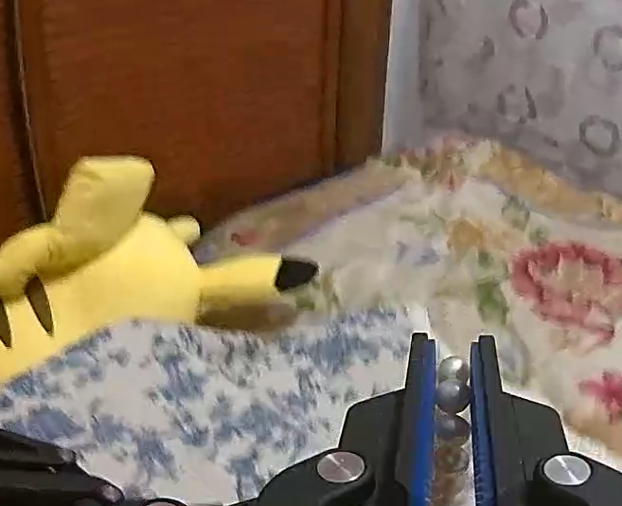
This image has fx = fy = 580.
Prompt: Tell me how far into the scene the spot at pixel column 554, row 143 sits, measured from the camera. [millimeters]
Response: ~1944 millimeters

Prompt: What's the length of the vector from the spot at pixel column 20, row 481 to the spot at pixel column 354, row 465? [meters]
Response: ~0.172 meters

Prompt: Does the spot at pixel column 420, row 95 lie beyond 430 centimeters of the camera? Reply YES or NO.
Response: NO

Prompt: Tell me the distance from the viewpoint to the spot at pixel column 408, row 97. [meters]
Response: ~2.289 meters

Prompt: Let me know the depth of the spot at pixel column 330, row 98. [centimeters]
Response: ~133.5 centimeters

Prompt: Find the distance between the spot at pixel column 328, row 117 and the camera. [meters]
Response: ~1.357 meters

